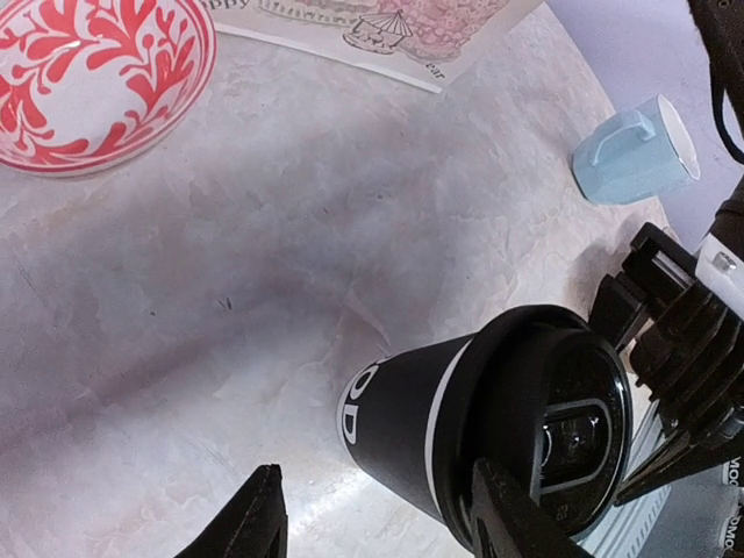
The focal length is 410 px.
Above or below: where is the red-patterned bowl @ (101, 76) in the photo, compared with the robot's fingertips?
Above
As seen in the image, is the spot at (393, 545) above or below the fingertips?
Below
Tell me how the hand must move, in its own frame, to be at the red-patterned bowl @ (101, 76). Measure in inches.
left 5.4, up 4.3 and forward 5.0
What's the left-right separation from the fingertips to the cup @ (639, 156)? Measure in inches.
right 8.7
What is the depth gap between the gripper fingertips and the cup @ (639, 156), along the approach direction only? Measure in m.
0.234
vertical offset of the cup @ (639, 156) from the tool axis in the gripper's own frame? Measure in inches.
up 2.2
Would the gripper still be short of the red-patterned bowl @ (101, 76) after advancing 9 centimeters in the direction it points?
Yes
